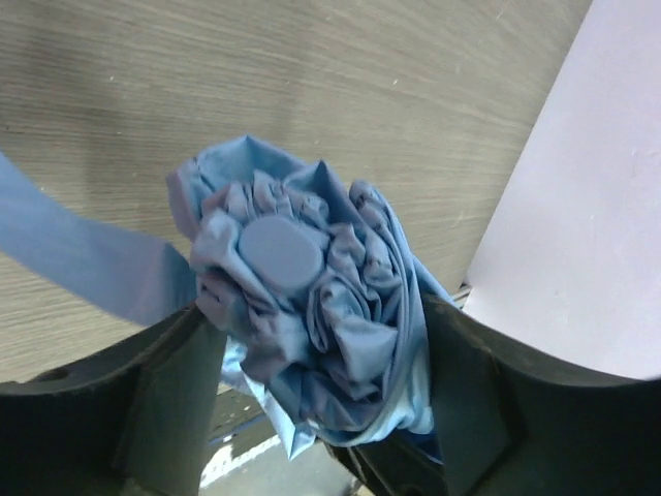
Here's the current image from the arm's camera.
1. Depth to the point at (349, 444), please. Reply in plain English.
Maybe 4.2 inches.
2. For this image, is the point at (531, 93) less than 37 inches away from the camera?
yes
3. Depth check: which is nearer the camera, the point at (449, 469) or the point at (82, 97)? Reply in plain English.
The point at (449, 469) is nearer the lens.
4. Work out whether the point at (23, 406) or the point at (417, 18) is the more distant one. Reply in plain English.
The point at (417, 18).
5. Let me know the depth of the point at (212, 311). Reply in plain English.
Looks like 4.2 inches.
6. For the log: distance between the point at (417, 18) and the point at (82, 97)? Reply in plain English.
Roughly 9.9 inches in a straight line.
